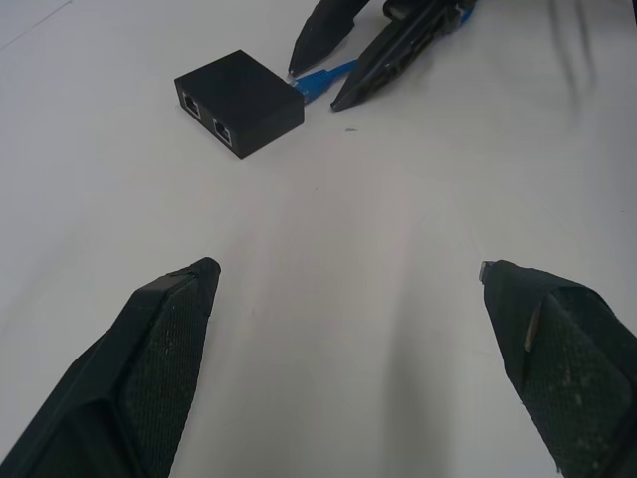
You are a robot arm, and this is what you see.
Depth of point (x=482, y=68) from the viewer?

~24.3 cm.

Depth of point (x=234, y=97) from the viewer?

~20.3 cm.

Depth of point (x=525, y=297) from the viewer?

~7.9 cm.

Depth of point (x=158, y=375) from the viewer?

~6.8 cm.

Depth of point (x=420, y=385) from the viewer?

~14.2 cm.

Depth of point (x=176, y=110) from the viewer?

~21.2 cm.

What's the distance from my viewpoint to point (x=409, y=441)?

~13.1 cm.

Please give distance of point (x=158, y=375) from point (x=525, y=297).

~7.1 cm.

